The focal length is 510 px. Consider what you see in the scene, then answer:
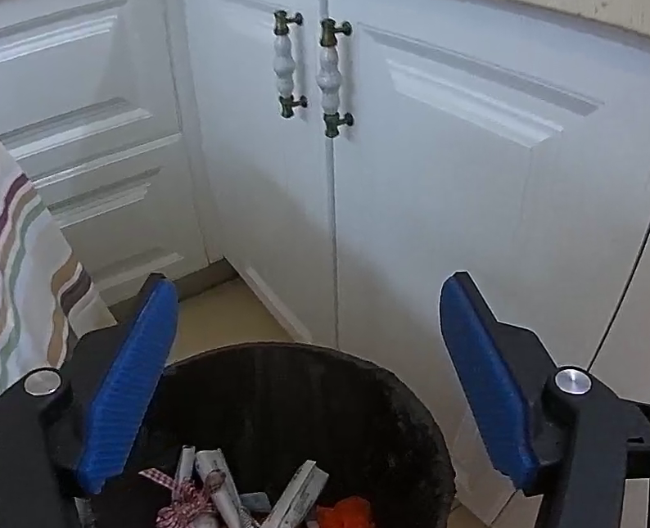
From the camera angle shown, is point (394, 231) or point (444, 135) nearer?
point (444, 135)

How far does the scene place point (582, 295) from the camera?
340mm

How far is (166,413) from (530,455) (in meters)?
0.413

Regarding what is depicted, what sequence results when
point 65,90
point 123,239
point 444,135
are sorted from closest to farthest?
point 444,135, point 65,90, point 123,239

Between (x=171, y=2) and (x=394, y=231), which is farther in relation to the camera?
(x=171, y=2)

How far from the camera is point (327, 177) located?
56.8cm

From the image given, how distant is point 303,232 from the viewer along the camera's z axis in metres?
0.686

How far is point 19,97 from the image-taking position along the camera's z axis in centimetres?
64.6

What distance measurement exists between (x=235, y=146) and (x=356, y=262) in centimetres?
30.0

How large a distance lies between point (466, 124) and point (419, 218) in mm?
119

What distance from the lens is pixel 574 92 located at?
274mm

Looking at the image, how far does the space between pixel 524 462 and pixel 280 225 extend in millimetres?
684

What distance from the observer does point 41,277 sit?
0.473 m

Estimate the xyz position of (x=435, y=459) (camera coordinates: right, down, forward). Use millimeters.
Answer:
(81, 149, 352)

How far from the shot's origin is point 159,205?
91.4 cm

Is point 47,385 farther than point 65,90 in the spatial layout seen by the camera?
No

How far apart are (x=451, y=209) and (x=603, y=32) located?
0.210m

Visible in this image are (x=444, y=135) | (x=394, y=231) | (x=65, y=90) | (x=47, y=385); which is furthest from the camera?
(x=65, y=90)

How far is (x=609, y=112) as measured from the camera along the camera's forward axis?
260mm

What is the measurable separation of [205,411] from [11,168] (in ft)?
1.020

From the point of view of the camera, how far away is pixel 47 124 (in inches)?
27.55

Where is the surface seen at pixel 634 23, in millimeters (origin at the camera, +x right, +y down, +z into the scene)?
(157, -110, 195)

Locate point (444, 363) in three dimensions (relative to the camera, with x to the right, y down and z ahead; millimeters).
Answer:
(128, 112, 533)
